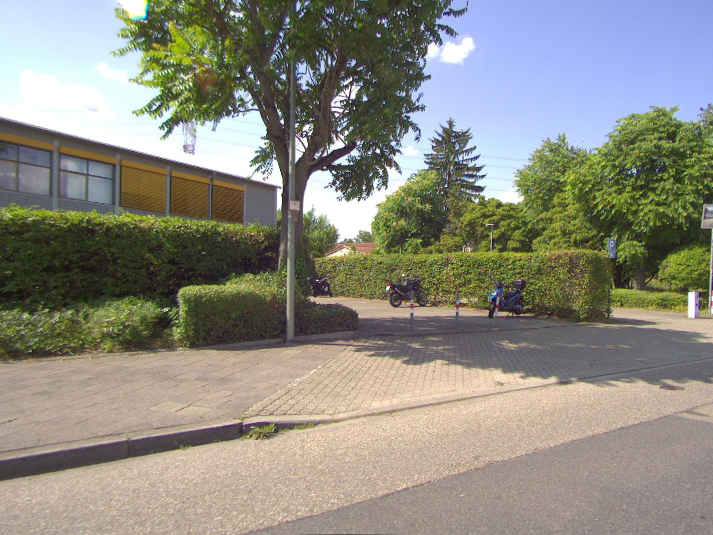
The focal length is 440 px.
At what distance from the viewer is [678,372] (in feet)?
22.9

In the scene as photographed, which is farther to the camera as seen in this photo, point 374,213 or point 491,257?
point 374,213

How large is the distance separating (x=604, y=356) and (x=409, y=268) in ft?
43.6

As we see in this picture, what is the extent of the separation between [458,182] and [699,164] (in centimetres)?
3671

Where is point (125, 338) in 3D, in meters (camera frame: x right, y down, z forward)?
(-3.98, 1.17, 7.50)

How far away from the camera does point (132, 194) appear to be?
2247 centimetres

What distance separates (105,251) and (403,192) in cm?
2655

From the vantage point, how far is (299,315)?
903 centimetres

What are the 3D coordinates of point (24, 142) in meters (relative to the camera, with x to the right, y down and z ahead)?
(-14.20, -5.14, 18.61)

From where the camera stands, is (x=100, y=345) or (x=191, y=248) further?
(x=191, y=248)

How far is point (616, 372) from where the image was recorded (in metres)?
6.96

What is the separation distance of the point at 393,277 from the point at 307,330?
1372 centimetres

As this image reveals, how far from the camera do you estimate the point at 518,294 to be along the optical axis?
50.7 feet

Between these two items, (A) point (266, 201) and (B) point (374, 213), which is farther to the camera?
(B) point (374, 213)

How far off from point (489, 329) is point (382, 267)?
12449 millimetres

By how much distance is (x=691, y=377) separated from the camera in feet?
21.8

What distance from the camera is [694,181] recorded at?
19184 millimetres

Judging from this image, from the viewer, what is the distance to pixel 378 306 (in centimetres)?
1647

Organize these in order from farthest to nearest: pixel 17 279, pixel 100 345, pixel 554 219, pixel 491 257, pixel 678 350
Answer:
pixel 554 219 → pixel 491 257 → pixel 678 350 → pixel 17 279 → pixel 100 345

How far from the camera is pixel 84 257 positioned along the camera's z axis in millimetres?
9875

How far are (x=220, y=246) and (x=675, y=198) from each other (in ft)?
64.2

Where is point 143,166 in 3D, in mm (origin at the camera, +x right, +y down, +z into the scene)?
(-11190, -5045, 22857)

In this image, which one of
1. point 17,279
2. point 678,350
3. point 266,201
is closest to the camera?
point 17,279
